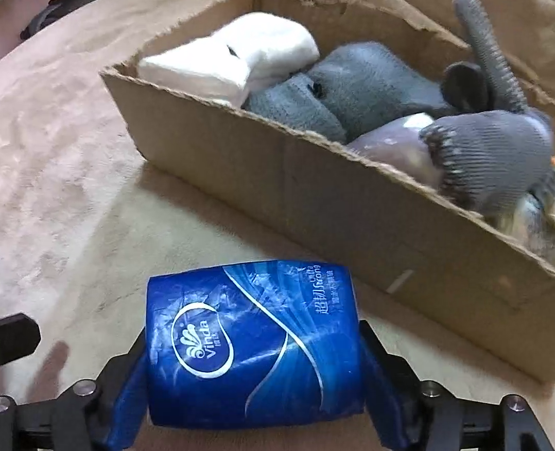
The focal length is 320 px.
In the comparison between the point at (88,176) and the point at (136,250), the closer to the camera is the point at (136,250).
The camera's distance to the point at (187,249) comes out to 14.1 cm.
The estimated depth of the point at (29,215) from the camera is 15.5 cm.
The distance from the camera to the point at (64,64) is 26.0 cm.
The point at (149,265) appears at a camera distance of 13.8 cm.
